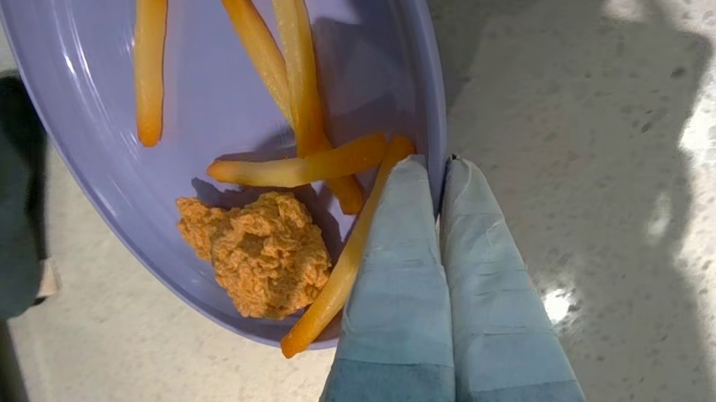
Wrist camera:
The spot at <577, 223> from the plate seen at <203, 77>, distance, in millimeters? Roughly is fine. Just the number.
151
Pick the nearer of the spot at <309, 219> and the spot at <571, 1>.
spot at <571, 1>
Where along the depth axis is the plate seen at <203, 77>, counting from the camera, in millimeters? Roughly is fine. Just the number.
189
